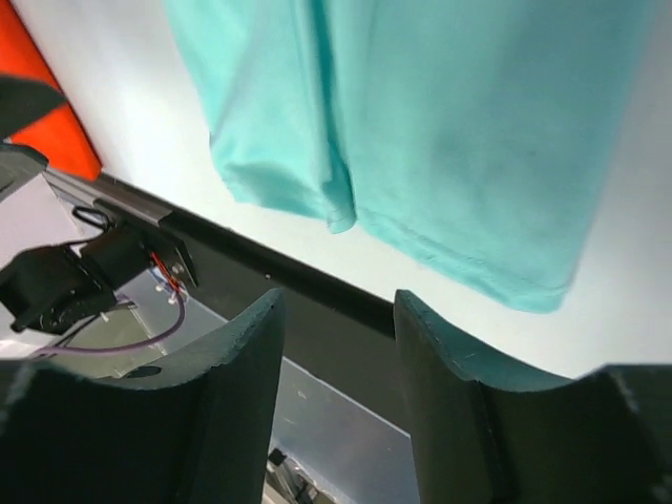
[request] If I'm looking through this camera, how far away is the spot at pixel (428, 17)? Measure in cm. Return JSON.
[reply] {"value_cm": 15.3}
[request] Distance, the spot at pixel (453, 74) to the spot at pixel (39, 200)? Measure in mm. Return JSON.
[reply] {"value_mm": 715}
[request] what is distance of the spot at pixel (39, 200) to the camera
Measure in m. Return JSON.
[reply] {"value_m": 0.648}
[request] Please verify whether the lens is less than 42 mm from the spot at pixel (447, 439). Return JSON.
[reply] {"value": false}
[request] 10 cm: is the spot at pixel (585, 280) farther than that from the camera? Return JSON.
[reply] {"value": true}
